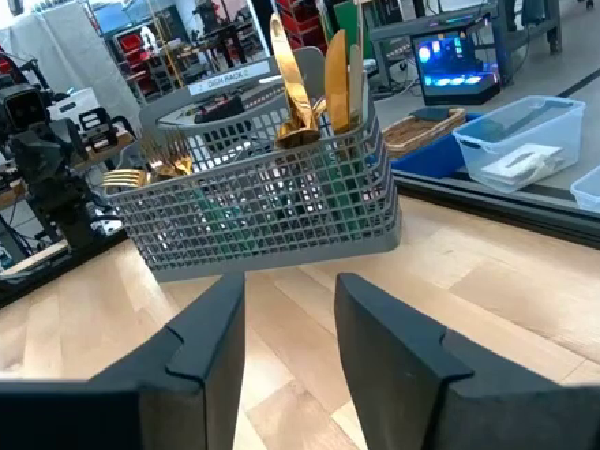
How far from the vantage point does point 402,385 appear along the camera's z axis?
73mm

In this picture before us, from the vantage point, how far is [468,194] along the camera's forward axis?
46.8 cm

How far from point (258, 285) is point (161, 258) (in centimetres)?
13.6

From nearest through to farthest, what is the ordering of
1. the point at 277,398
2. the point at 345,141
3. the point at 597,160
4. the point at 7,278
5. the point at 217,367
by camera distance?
1. the point at 217,367
2. the point at 277,398
3. the point at 345,141
4. the point at 7,278
5. the point at 597,160

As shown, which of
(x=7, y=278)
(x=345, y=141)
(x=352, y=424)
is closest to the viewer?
(x=352, y=424)

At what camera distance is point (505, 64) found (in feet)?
11.99

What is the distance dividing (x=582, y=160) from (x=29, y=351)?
2636mm

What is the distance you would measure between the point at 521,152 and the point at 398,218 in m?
2.14

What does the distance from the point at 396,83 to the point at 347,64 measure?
5.00 metres

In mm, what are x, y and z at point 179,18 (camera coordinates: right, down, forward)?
(-1271, -2172, 4494)

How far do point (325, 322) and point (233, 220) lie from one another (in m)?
0.15

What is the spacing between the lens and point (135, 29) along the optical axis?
14.226 feet

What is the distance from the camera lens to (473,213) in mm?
458

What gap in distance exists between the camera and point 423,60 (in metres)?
3.84

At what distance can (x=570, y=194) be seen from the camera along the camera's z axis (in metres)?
2.09

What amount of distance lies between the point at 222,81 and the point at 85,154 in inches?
8.74

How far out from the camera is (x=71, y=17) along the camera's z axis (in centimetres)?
207.9

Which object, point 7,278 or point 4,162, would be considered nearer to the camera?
point 4,162

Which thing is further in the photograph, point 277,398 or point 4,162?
point 4,162

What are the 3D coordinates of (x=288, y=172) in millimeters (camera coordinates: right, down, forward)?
(-12, -50, 419)

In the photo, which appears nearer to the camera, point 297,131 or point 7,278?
point 297,131

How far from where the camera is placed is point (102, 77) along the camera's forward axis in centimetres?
222.2

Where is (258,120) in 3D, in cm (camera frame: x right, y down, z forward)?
(-4.8, -11.7, 49.3)
